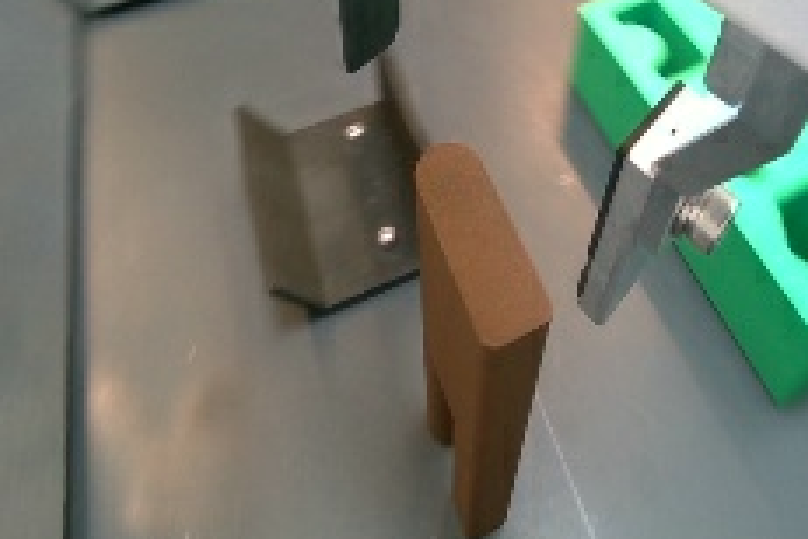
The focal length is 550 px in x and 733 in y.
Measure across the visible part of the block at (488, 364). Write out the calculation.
Real size ≈ 15.1 cm
Opposite edges: (478, 160), (497, 527)
Size in pixels = sqrt((497 - 478)^2 + (527 - 160)^2) = 367 px
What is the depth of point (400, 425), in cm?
30.5
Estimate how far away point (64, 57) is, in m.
0.434
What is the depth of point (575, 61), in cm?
41.3
